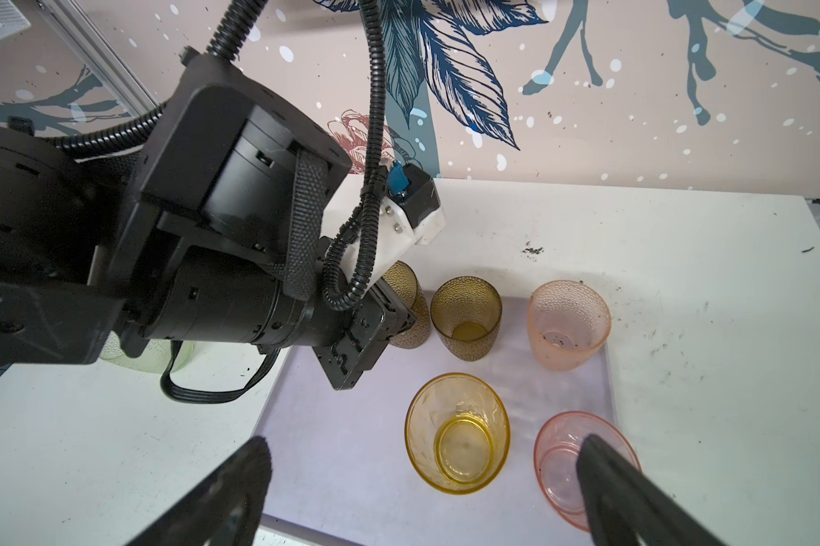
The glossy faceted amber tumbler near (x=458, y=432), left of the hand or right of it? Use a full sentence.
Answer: Aligning the TCP with the glossy faceted amber tumbler near (x=458, y=432) requires a shift to the right.
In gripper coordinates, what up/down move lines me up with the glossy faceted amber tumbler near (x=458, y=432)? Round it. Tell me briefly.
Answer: Go 20 centimetres down.
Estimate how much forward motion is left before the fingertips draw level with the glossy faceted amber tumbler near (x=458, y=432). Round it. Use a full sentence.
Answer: The axial distance from the jaws to the glossy faceted amber tumbler near (x=458, y=432) is 16 centimetres.
